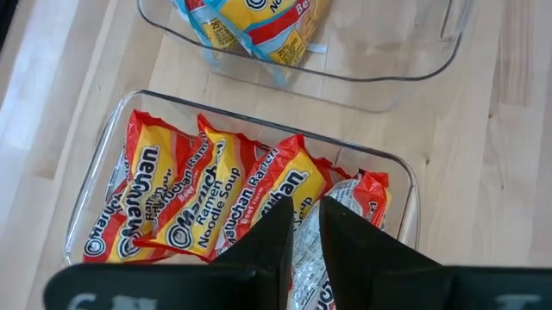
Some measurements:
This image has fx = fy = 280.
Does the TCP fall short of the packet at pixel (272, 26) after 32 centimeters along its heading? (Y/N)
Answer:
N
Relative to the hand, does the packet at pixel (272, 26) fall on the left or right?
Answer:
left
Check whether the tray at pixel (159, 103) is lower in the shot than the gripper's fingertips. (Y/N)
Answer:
N
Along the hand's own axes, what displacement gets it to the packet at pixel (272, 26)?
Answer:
left by 1.6 centimeters; up by 8.1 centimeters; forward by 17.2 centimeters
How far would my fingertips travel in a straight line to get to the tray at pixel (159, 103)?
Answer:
28.6 centimeters
